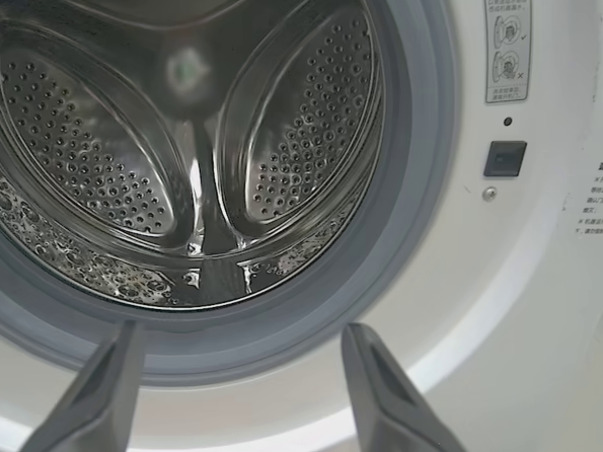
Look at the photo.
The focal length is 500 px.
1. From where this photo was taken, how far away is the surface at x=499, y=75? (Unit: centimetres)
Around 26.6 centimetres
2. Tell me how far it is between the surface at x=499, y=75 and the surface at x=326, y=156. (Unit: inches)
Around 15.3 inches
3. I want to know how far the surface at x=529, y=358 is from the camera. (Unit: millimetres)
Around 334 millimetres
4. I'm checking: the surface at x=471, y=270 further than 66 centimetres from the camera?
Nope
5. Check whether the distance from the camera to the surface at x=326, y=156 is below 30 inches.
Yep
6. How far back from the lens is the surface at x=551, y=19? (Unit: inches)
Around 10.1 inches
